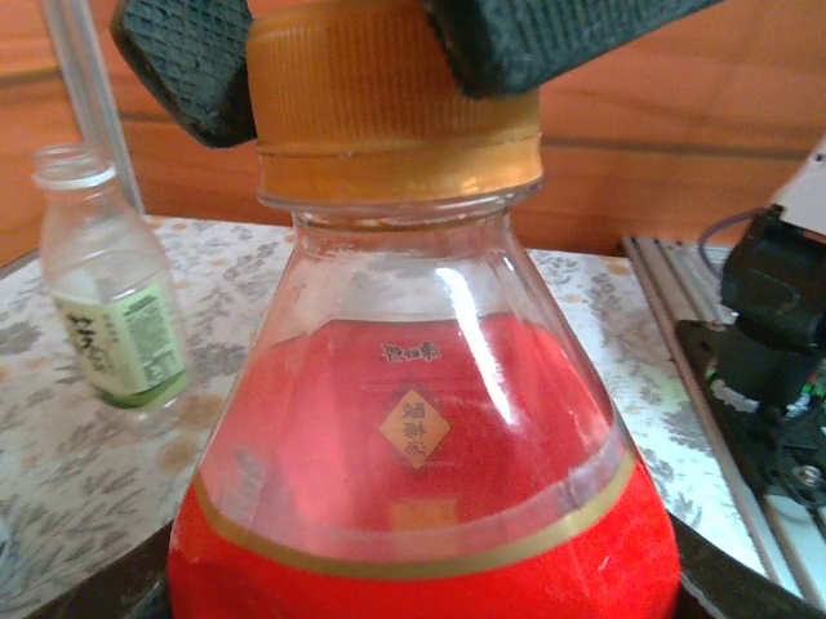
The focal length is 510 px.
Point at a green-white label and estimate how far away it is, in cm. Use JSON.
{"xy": [110, 303], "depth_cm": 30.2}
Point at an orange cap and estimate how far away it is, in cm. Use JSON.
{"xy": [387, 103], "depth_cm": 5.9}
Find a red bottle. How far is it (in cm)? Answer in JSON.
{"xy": [426, 464], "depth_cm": 6.1}
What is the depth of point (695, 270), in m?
0.604
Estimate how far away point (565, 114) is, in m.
0.605
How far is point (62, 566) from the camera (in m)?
0.282
